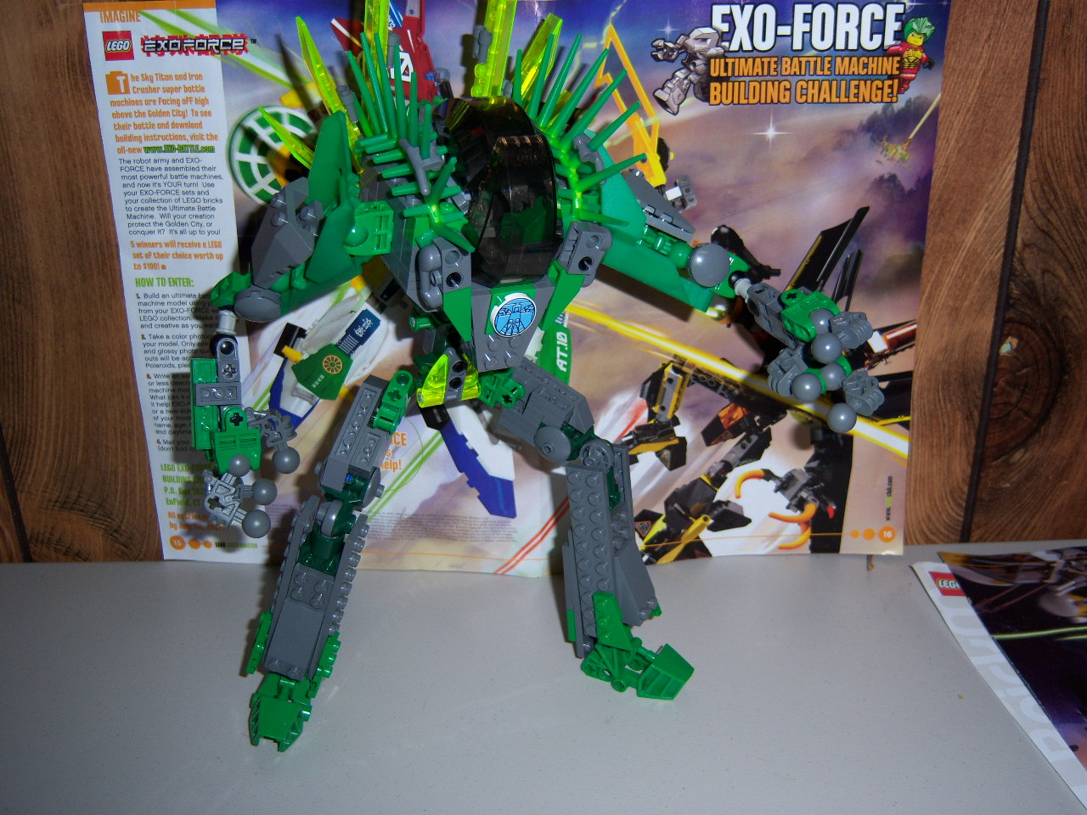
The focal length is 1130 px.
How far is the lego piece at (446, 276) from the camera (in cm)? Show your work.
Edges: (438, 237), (438, 309)
Actual span ~ 2.3 cm
Span in the image = 309 - 237 = 72 px
Depth = focal length * actual span / span in the image = 1130 * 2.3 / 72 = 36.1 cm
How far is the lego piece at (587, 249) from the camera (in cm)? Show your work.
Edges: (596, 223), (571, 274)
Actual span ~ 1.9 cm
Span in the image = sqrt((596 - 571)**2 + (274 - 223)**2) = 57 px
Depth = focal length * actual span / span in the image = 1130 * 1.9 / 57 = 37.7 cm
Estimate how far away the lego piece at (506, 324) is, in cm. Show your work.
Edges: (510, 284), (510, 367)
Actual span ~ 2.9 cm
Span in the image = 367 - 284 = 83 px
Depth = focal length * actual span / span in the image = 1130 * 2.9 / 83 = 39.5 cm
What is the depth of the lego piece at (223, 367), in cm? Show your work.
Edges: (219, 332), (219, 406)
Actual span ~ 2.6 cm
Span in the image = 406 - 332 = 74 px
Depth = focal length * actual span / span in the image = 1130 * 2.6 / 74 = 39.7 cm
